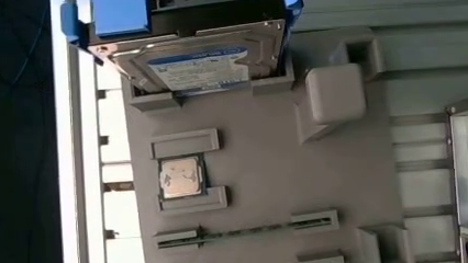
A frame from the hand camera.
Input: how wide the processor chip is, in centimetres? Number only.
Output: 3.5
Input: Tell which is farther away: the disk or the grey fixture plate.
Output: grey fixture plate
Input: Can you tell how far the processor chip is from the camera, in centimetres? Number only.
Output: 35.1
